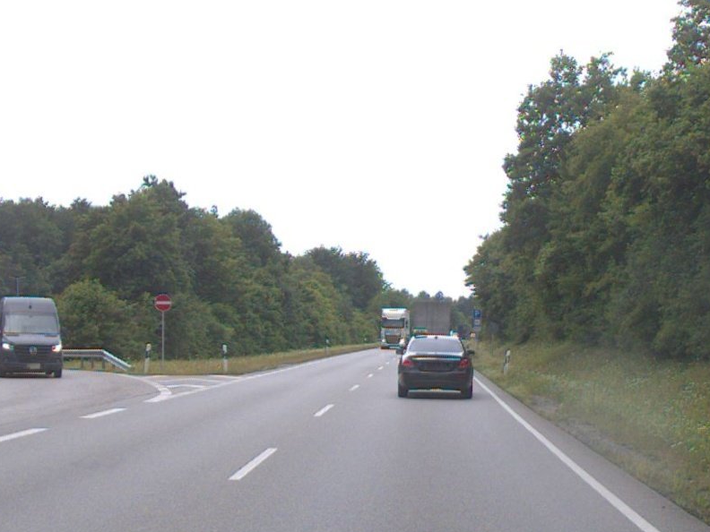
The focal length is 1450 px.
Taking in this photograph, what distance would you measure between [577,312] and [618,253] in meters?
9.89

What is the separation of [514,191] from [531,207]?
1600 millimetres

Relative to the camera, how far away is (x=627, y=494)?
1320 centimetres

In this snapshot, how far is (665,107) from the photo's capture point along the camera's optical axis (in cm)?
4170

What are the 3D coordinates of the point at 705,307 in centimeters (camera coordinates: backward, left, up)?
(-3625, -889, -101)

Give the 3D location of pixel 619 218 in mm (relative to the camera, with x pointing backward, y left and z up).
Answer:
(-48113, -8890, 1542)

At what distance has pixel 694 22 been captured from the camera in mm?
51095

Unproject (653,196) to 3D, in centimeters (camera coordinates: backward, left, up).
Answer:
(-4108, -855, 191)

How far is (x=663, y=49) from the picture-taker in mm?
52737

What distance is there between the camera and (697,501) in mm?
12912

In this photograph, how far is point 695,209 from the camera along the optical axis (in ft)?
124

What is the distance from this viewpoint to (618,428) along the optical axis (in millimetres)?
22336

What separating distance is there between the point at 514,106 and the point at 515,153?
258 centimetres

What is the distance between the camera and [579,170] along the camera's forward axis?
5395cm

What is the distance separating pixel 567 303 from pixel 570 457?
49592 mm

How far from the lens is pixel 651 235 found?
1696 inches
